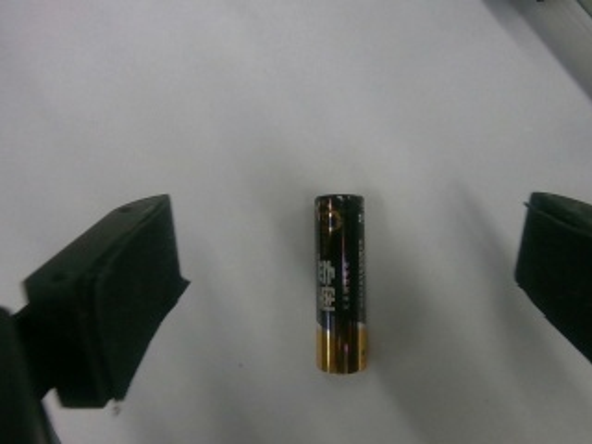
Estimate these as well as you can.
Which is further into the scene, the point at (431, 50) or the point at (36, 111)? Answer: point at (36, 111)
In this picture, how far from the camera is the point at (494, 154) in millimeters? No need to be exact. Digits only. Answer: 114
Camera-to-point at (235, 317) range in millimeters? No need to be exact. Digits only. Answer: 128
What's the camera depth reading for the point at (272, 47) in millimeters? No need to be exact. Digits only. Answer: 129
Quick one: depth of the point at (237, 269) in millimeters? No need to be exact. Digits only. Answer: 129
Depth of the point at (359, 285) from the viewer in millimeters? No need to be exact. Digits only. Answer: 110
